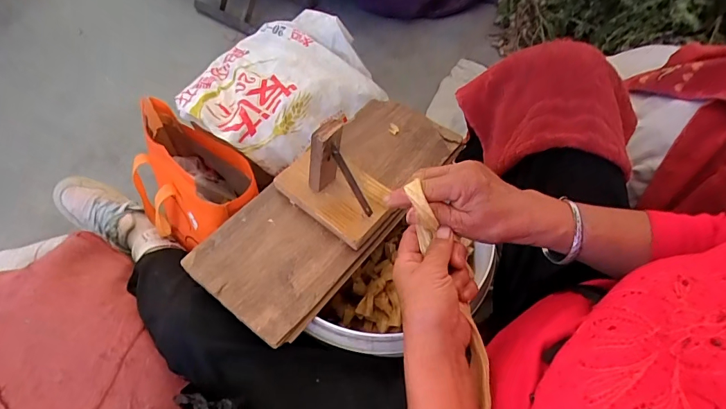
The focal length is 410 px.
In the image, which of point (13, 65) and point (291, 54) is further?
point (13, 65)

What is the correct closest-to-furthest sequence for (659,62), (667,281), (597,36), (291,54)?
(667,281) → (291,54) → (659,62) → (597,36)

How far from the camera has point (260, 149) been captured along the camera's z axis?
24.65 inches

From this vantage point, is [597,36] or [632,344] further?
[597,36]

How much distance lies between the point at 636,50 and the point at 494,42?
1.880 ft

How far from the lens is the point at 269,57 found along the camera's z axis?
0.719 m

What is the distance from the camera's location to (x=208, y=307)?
463 mm

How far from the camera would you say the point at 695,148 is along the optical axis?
0.597 meters

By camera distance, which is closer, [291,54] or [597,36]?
[291,54]

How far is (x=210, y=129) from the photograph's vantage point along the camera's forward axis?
60.7 cm

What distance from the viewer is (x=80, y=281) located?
0.587 metres

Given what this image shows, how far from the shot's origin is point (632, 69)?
35.77 inches

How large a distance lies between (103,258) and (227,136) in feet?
0.902

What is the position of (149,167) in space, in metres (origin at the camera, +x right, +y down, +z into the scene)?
(-0.342, -0.060, 0.656)

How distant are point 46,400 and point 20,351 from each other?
0.254ft

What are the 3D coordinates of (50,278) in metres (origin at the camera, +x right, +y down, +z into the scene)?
(-0.444, 0.105, 0.580)

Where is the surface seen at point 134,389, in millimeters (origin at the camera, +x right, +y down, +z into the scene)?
(-280, 228, 501)

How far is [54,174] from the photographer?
0.961 m

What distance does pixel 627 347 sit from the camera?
247mm

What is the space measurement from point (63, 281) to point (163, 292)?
0.172 m

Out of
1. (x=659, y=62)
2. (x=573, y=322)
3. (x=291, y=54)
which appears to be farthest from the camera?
(x=659, y=62)

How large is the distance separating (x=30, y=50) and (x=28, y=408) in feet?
4.391

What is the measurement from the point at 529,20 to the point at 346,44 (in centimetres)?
88.8
